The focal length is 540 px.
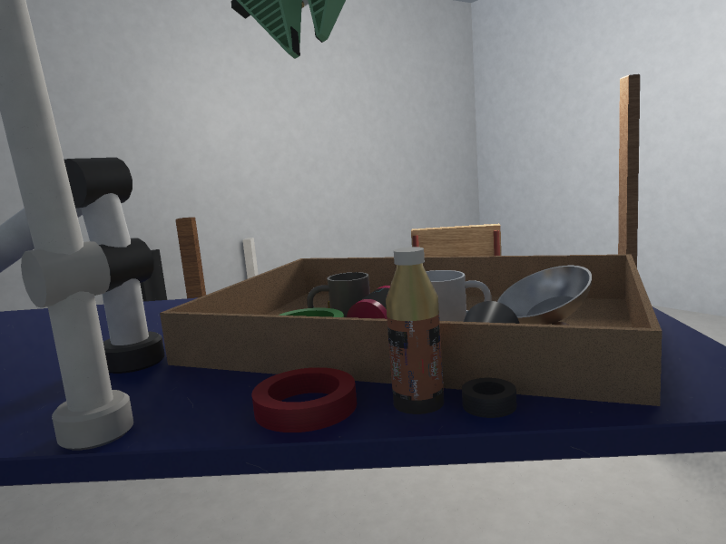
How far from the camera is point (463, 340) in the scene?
577 mm

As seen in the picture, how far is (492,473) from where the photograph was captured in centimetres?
202.3

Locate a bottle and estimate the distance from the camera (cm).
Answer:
[414, 335], 52.4 cm

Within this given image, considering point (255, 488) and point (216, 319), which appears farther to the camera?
point (255, 488)

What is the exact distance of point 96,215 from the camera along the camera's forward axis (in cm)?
70.7

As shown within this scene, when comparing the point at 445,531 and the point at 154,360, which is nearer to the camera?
the point at 154,360

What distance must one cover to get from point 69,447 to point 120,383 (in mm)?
178

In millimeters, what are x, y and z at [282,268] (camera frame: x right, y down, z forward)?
(-151, -6, 1012)

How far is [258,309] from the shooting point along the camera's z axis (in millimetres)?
937

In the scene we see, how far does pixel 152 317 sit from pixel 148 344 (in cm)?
29.8

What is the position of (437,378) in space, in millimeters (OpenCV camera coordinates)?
(75, 107, 542)

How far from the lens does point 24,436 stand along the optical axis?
0.56 meters

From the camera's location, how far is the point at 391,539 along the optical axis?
67.57 inches

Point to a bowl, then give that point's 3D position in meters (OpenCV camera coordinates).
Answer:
(548,295), at (0.252, 0.031, 0.734)

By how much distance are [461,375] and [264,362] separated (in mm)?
251

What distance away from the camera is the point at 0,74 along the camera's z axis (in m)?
0.48

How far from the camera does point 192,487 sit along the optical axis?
209.7 cm

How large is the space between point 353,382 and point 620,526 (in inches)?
60.58

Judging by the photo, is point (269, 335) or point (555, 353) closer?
point (555, 353)
